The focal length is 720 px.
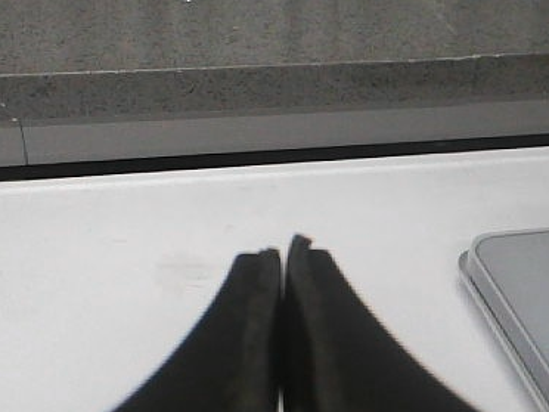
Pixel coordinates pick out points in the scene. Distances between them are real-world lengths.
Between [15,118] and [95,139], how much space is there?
0.206 feet

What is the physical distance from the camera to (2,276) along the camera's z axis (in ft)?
1.65

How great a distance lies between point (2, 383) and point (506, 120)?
45.8 cm

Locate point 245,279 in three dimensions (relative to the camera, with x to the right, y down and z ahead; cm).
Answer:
(-0.4, 1.1, 11.2)

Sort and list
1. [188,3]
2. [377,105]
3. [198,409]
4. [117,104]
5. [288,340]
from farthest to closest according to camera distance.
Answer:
[188,3]
[377,105]
[117,104]
[288,340]
[198,409]

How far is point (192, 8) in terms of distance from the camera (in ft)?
2.18

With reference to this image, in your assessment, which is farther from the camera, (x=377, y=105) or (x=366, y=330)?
(x=377, y=105)

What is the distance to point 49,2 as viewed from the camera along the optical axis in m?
0.67

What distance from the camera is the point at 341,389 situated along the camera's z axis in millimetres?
78

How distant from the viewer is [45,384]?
431 millimetres

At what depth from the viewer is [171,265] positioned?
518mm

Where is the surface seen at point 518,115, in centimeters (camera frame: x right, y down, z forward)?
(21.9, -8.1, 64.4)

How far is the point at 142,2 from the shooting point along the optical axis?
2.210 ft

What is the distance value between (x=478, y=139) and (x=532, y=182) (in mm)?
65

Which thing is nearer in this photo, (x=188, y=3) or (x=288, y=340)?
(x=288, y=340)

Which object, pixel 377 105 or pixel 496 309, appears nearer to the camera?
pixel 496 309

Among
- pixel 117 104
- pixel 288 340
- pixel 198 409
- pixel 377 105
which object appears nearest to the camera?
pixel 198 409

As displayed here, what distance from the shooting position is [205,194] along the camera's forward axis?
589 mm

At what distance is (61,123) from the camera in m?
0.57

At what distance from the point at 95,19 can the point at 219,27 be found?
0.365 feet

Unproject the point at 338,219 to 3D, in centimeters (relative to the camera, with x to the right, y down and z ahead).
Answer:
(5.0, 1.0, 56.6)

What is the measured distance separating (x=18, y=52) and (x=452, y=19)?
1.251 ft

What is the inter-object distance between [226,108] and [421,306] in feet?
0.72
